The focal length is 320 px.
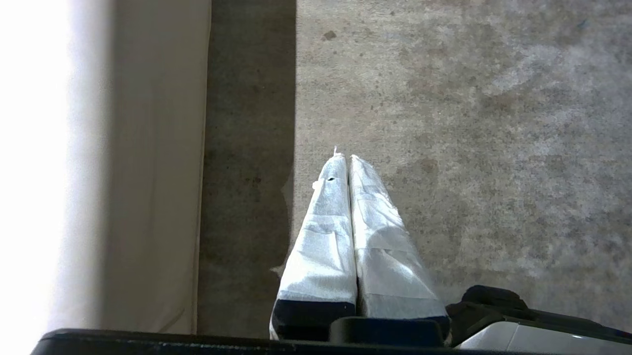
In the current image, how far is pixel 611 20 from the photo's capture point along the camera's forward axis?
678mm

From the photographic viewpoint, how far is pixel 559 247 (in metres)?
0.636

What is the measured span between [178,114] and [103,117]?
0.135 metres

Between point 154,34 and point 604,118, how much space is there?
83.3 centimetres

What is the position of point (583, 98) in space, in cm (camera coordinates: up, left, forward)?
(17.9, -55.9, 66.2)

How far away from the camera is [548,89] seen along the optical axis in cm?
66.1

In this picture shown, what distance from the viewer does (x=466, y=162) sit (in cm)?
64.3

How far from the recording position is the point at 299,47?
0.650 m

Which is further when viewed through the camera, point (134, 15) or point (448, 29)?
point (448, 29)

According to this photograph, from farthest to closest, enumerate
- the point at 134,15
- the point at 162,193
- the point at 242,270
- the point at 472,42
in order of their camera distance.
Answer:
the point at 472,42, the point at 242,270, the point at 162,193, the point at 134,15

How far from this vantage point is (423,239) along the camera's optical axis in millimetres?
628

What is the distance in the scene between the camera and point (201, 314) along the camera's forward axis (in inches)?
23.53

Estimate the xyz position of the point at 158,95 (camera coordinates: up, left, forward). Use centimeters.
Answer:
(7.8, 13.9, 28.3)

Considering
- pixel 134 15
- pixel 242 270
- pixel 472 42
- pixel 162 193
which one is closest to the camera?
pixel 134 15

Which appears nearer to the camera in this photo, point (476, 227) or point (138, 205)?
point (138, 205)

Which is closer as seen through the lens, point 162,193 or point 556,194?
point 162,193

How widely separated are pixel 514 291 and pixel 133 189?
68.7 centimetres

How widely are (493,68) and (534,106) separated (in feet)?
0.383

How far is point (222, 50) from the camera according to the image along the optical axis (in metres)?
0.643

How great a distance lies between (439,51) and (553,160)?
1.060 feet

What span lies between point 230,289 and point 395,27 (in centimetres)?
62.1

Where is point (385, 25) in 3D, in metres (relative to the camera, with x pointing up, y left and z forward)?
(0.329, -0.146, 0.661)

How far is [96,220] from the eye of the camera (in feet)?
0.672
